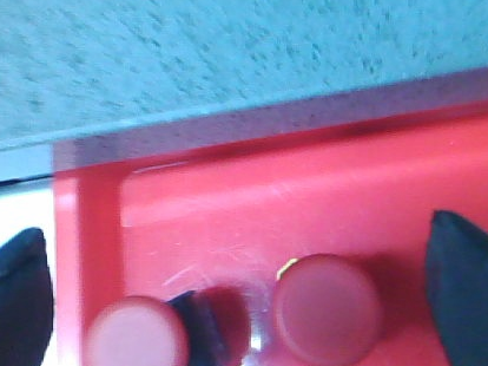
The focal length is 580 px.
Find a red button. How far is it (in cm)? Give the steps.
Pixel: (325, 301)
Edge pixels: (272, 311), (381, 311)
Apparent span = 381 - 272 = 109 px
True span ≈ 3.5 cm
Depth = focal length · true span / apparent span = 580 · 3.5 / 109 = 18.6 cm
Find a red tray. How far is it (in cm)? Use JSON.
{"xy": [210, 219], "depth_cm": 28.4}
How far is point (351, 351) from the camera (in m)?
0.19
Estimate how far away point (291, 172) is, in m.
0.28
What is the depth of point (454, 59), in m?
0.19
